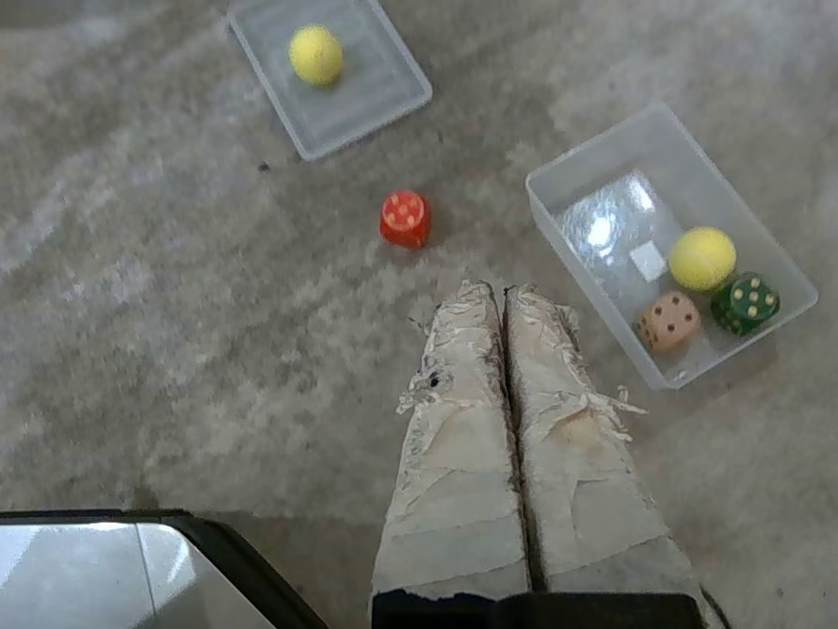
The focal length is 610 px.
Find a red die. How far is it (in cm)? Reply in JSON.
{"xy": [406, 218], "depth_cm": 66.6}
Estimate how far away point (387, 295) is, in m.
0.698
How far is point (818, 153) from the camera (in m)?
0.704
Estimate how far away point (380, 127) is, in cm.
75.5
